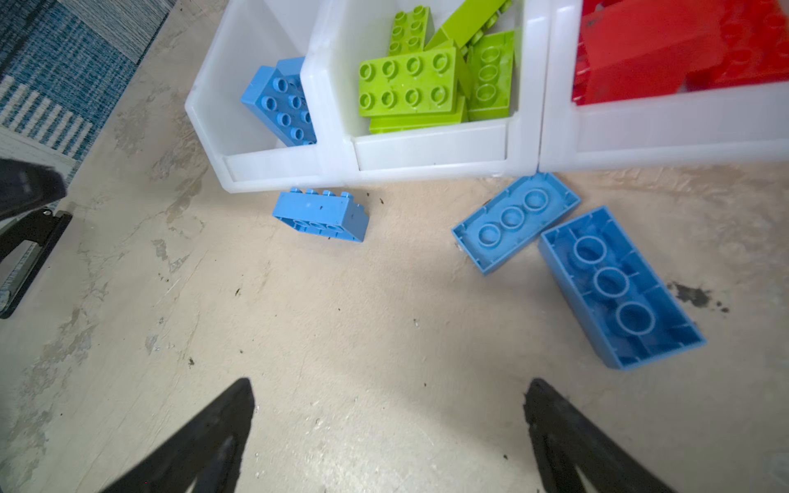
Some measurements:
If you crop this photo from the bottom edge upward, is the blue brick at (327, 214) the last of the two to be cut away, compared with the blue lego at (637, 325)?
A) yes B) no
A
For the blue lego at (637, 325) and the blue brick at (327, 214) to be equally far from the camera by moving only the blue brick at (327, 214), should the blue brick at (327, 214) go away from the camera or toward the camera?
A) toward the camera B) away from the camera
A
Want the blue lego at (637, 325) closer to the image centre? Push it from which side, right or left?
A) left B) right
B
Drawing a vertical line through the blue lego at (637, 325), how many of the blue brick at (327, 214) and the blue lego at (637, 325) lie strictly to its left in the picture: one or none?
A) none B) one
B
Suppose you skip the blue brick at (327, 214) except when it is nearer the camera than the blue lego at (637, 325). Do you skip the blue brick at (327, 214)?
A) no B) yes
B
